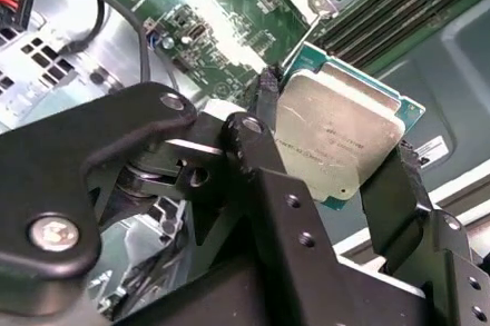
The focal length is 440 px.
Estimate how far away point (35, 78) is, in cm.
29.0
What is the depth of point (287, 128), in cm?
14.4
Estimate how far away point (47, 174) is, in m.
0.069
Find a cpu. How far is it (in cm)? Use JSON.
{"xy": [335, 138], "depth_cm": 14.6}
